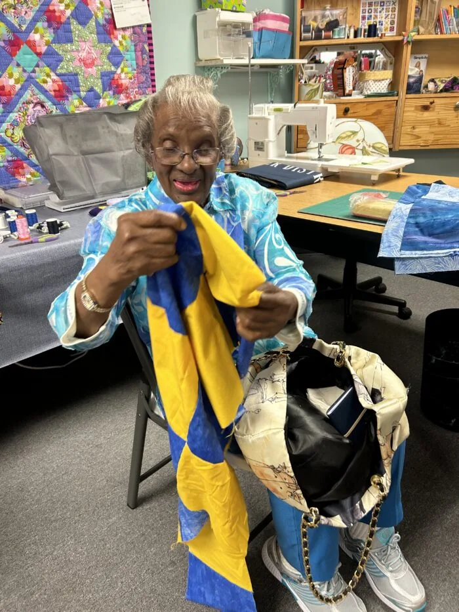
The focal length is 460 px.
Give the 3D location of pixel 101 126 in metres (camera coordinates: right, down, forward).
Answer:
(-0.50, -0.71, 1.82)

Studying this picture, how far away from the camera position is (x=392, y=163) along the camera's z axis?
2041mm

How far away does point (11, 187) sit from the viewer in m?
2.08

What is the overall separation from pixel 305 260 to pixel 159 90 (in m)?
2.67

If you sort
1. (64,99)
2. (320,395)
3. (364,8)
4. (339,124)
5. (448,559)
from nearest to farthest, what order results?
(320,395) < (448,559) < (64,99) < (339,124) < (364,8)

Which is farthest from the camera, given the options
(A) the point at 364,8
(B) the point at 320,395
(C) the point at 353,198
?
(A) the point at 364,8

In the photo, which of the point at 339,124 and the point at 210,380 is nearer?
the point at 210,380

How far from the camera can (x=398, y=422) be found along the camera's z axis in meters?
0.98

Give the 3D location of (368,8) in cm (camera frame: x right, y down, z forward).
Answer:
(99, -211, 328)

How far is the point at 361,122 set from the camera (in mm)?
2738

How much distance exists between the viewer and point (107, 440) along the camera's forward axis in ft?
6.02

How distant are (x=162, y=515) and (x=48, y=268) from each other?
88cm

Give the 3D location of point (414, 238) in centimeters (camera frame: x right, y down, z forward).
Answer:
(53, -19, 132)

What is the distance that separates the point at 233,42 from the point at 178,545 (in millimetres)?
2782

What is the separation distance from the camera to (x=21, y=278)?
4.71 ft

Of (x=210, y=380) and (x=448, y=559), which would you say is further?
(x=448, y=559)

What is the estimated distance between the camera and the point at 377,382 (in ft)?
3.38

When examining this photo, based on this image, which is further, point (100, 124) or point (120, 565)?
point (100, 124)

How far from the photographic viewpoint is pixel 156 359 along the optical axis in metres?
0.85

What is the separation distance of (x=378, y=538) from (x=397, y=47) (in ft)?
11.1

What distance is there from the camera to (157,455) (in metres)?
1.75

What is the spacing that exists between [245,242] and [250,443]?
1.56ft

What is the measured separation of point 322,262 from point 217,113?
8.63ft
